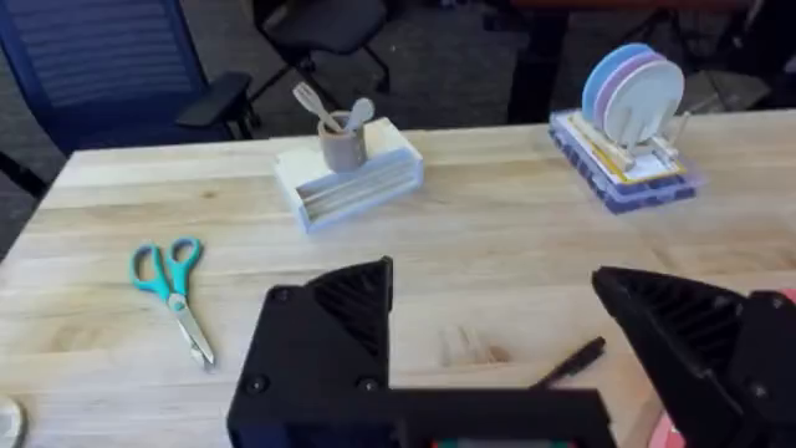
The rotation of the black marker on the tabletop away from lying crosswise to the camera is 33 deg.
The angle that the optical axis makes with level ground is 49 deg.
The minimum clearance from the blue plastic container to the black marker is 19.1 centimetres.
